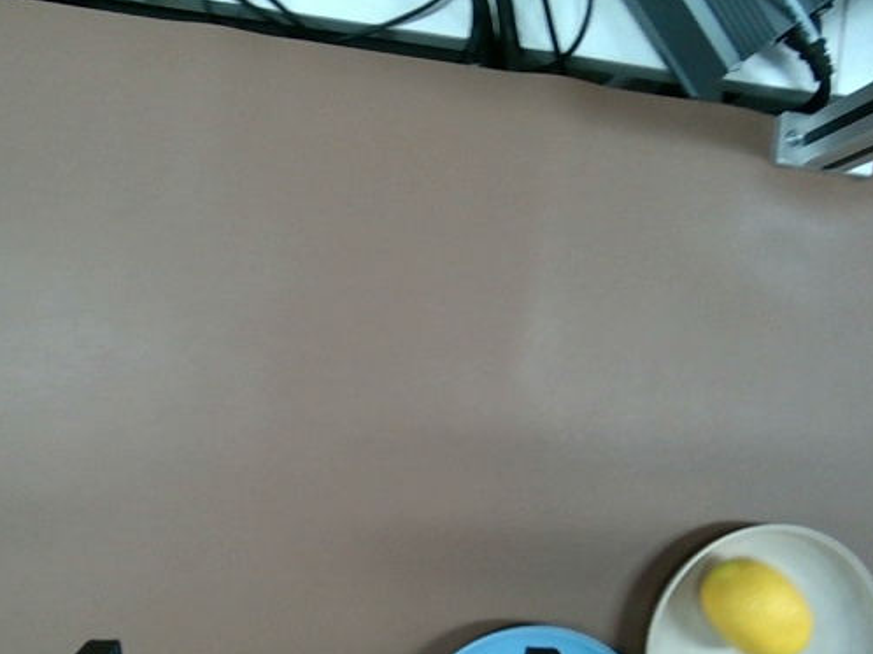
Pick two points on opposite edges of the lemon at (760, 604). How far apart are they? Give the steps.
True span ≈ 6.0 cm
Edges: (726, 640), (786, 579)
Apparent span = sqrt((786 - 726)^2 + (640 - 579)^2) = 86 px
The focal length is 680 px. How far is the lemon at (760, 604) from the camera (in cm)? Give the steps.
Depth = focal length * true span / apparent span = 680 * 6.0 / 86 = 47.4 cm
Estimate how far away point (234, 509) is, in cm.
49.2
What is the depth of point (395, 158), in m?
0.497
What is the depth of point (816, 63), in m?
0.490
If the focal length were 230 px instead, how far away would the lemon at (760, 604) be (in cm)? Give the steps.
Depth = focal length * true span / apparent span = 230 * 6.0 / 86 = 16.0 cm
